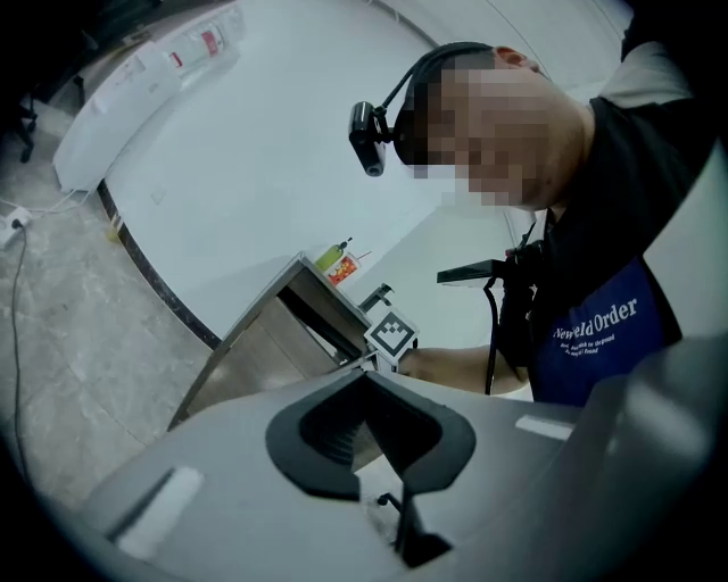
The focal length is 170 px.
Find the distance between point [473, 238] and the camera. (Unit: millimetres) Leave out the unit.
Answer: 1309
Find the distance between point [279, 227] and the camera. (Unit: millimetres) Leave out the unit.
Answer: 726
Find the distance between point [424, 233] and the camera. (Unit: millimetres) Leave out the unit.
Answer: 1118
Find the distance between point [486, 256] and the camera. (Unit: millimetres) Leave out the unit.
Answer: 1415
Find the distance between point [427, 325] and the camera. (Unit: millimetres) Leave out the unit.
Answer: 1342
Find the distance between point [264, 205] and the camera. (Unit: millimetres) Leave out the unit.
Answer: 676
